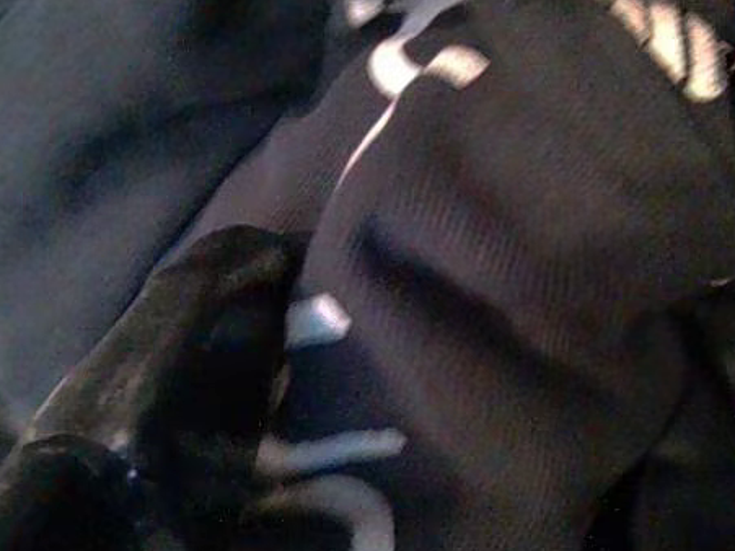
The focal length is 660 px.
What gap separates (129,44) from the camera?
0.097m

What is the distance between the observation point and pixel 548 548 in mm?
76

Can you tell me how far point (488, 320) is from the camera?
0.075 meters

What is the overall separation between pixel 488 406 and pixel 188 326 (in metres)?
0.035

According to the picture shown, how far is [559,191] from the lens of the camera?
0.247 ft

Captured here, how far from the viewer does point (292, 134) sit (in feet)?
0.343

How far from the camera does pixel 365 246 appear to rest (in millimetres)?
83

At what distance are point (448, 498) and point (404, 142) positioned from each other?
4.3cm

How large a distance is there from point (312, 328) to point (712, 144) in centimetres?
5.2

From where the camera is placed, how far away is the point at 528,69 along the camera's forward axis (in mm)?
73

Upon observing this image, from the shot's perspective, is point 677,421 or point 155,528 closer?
point 155,528

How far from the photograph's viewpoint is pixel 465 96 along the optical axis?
77mm

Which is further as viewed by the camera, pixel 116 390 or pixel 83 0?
pixel 83 0

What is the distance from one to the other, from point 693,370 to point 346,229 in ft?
0.175

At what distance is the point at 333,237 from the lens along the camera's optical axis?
0.085 metres

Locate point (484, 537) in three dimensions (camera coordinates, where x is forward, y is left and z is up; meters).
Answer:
(0.078, -0.014, -0.031)

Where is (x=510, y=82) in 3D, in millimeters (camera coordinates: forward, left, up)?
(75, -17, 22)

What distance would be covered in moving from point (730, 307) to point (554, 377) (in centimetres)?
3.1

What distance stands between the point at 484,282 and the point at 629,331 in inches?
0.86

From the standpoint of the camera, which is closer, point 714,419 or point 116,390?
point 116,390

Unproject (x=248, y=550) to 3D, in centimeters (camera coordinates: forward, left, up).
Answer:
(7.8, 1.4, -3.2)
